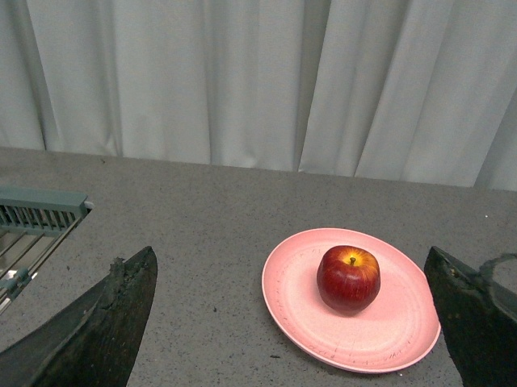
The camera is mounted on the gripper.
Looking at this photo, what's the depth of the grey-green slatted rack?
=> 24.1 inches
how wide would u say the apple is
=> 2.9 inches
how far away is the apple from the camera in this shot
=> 14.6 inches
